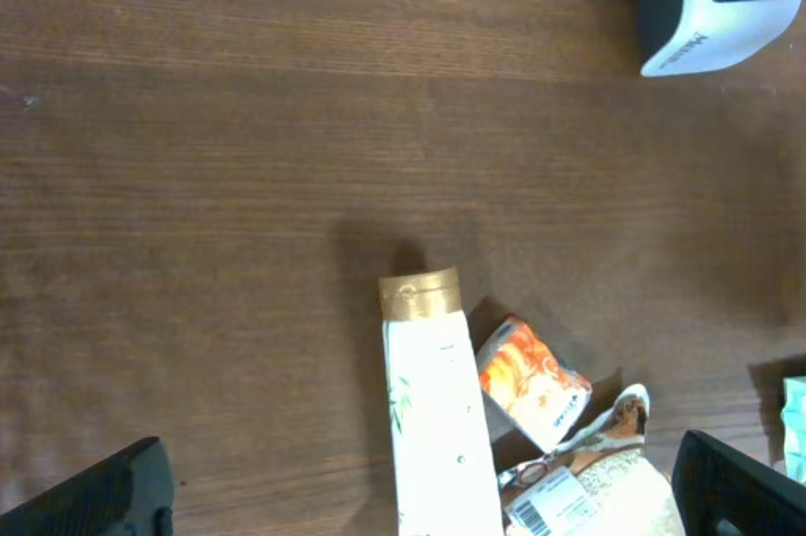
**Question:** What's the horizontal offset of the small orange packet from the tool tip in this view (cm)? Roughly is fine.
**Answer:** 7cm to the right

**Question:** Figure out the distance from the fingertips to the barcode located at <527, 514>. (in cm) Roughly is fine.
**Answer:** About 26cm

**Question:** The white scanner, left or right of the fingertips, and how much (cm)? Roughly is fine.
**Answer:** 17cm to the right

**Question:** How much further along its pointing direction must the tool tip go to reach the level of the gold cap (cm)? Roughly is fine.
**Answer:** About 18cm

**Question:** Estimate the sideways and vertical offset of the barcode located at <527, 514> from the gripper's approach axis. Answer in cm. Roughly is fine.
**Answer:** 6cm to the right / 20cm down

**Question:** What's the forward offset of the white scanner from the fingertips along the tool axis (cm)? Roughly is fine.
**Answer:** About 28cm

